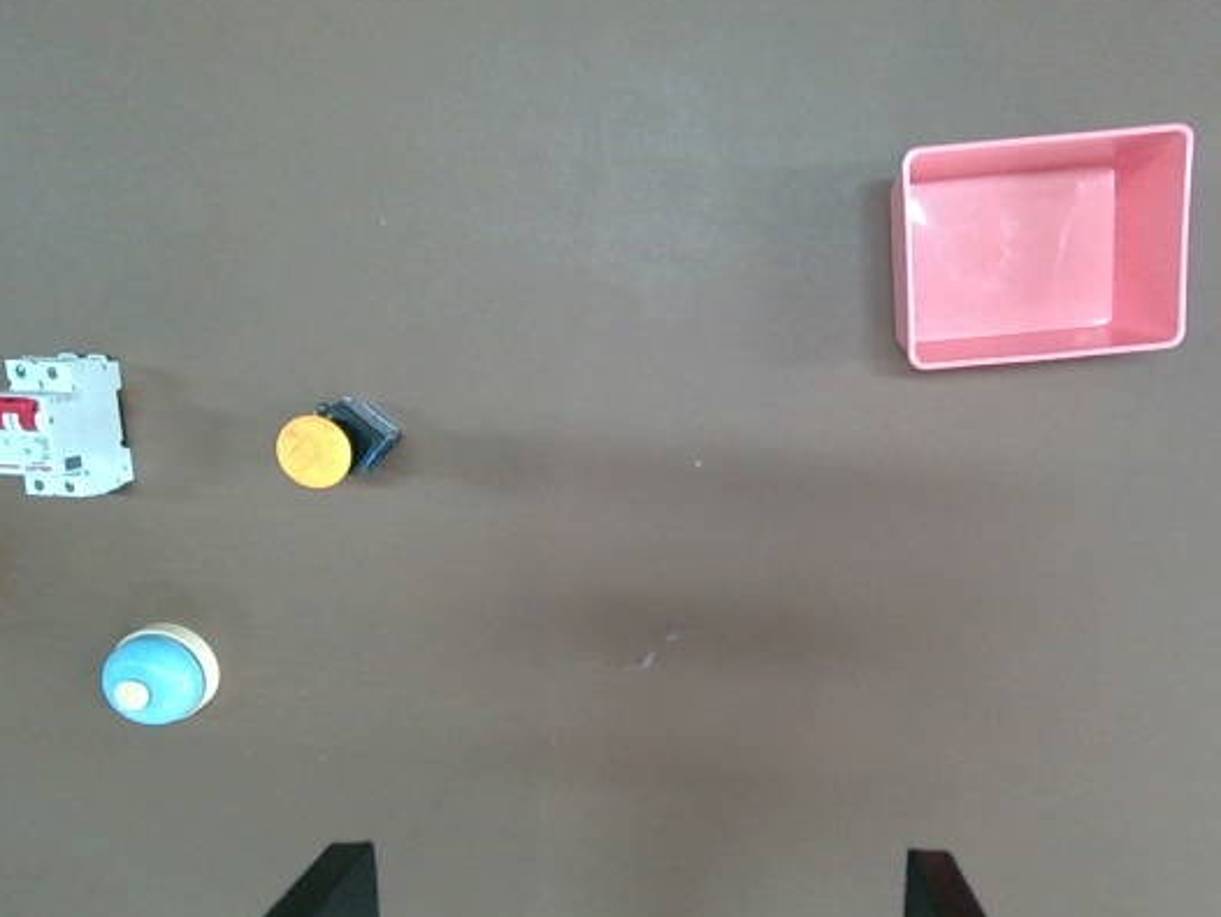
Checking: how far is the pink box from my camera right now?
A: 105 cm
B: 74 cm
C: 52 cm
C
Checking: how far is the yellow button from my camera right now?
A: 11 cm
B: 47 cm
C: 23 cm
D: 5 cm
B
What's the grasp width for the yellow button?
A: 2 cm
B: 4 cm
B
